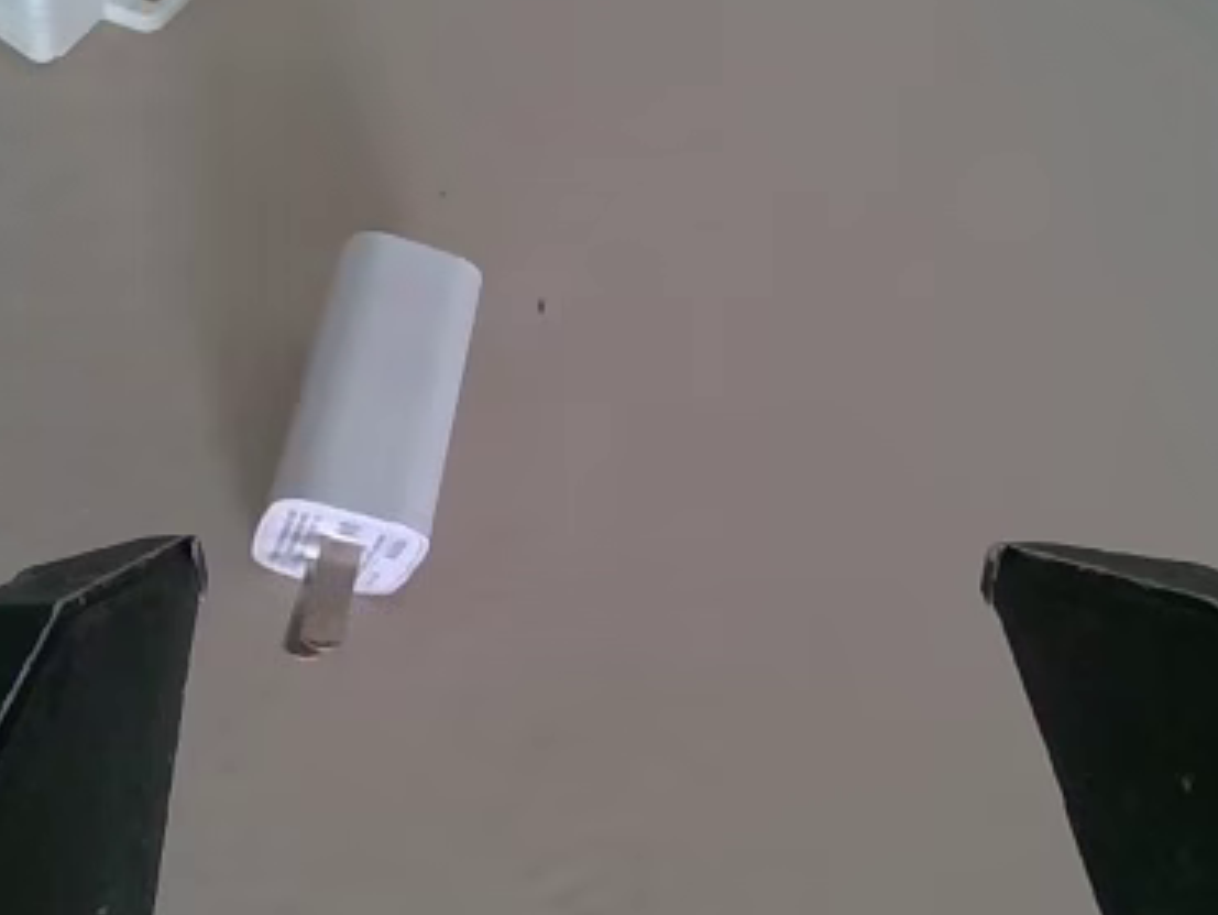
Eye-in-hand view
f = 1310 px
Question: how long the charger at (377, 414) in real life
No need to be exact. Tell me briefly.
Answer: About 68mm, I think.

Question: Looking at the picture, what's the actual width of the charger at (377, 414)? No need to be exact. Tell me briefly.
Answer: About 24mm across.

